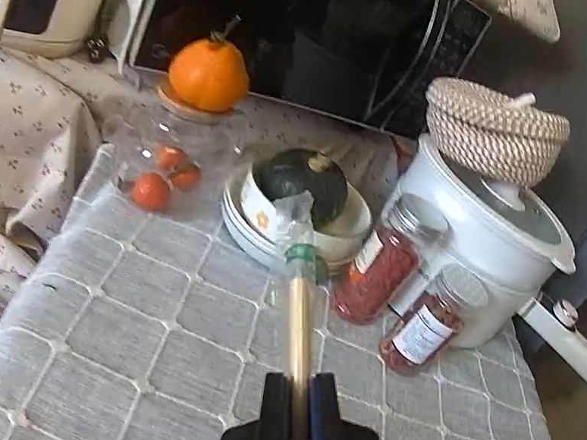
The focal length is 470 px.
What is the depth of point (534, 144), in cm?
43.5
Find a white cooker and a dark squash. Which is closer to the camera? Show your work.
White cooker: pixel (501, 230), depth ≈ 43.7 cm
Dark squash: pixel (295, 171), depth ≈ 49.5 cm
Comparison: 43.7 < 49.5
Closer to the camera: white cooker
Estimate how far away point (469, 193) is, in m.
0.454
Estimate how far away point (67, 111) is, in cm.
47.5
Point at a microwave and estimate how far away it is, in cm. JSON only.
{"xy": [346, 28], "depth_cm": 53.6}
